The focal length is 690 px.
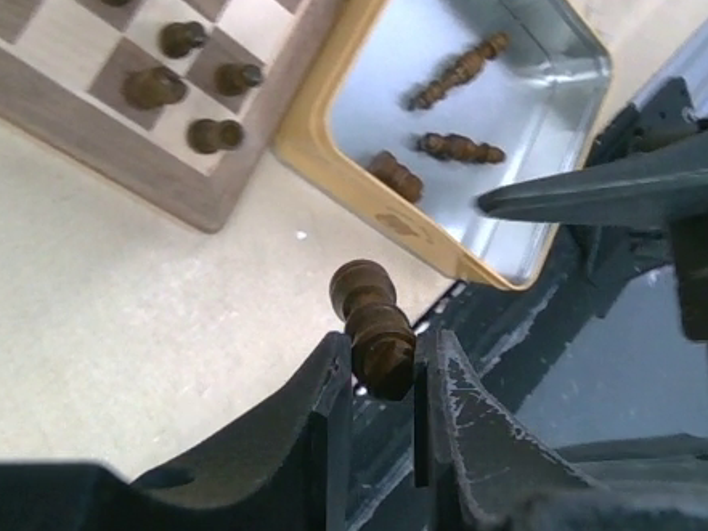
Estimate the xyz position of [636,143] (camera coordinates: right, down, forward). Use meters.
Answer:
(0.229, -0.099, 0.533)

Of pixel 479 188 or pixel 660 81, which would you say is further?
pixel 660 81

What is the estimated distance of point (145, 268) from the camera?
34.6 cm

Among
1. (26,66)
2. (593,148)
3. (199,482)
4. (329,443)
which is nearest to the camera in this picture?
(199,482)

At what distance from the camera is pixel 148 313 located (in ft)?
1.15

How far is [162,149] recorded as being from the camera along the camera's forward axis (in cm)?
31.8

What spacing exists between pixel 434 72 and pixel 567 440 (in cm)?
30.8

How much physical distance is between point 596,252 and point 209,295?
1.019 feet

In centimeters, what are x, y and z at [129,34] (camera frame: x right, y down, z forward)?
(-9.6, -10.0, 30.3)

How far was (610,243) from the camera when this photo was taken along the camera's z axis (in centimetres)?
54.1

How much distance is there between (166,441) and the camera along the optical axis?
36.2 centimetres

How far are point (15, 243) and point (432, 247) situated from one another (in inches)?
8.48

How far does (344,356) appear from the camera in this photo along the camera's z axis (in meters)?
0.13

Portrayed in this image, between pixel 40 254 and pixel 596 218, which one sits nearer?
pixel 596 218

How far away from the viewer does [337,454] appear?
9.9 cm

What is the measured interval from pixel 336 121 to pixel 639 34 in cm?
32.8

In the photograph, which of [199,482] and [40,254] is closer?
[199,482]

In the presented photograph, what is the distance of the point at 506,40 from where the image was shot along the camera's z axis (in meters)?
0.45

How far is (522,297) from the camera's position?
496 mm

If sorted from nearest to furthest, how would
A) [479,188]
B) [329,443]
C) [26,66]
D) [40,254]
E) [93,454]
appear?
[329,443], [26,66], [40,254], [93,454], [479,188]

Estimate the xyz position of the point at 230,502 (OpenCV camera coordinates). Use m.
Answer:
(-0.009, 0.018, 0.056)

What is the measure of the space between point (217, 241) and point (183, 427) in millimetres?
96

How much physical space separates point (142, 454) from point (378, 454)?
0.15 meters
